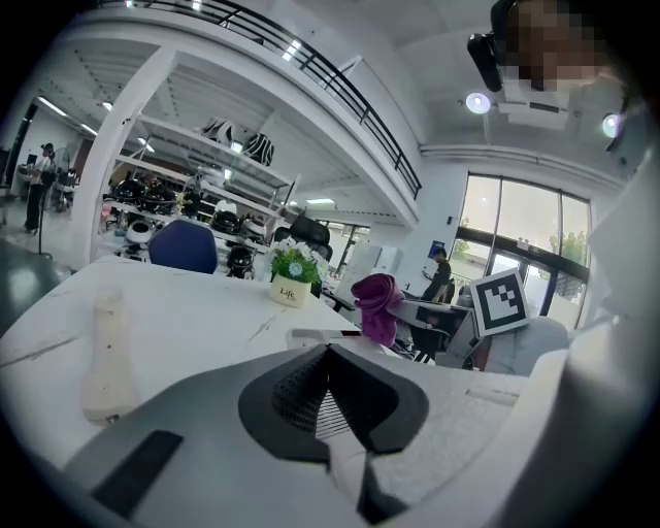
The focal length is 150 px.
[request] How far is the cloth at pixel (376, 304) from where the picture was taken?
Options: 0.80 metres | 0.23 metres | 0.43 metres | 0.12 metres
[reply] 0.23 metres
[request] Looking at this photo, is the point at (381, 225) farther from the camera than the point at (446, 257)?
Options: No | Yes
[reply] Yes
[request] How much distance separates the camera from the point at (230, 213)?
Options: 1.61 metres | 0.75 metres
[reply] 1.61 metres
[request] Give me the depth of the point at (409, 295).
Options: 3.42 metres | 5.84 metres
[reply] 3.42 metres
